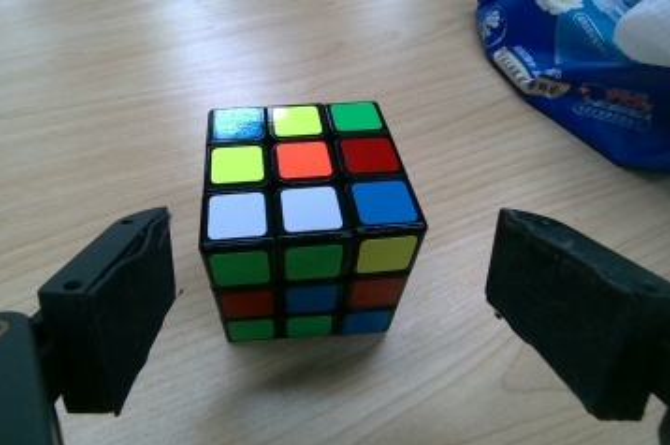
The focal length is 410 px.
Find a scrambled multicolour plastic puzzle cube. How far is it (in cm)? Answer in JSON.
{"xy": [311, 219], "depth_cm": 9.2}
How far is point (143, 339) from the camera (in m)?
0.09
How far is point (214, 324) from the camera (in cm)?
14.5
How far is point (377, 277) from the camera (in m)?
0.10
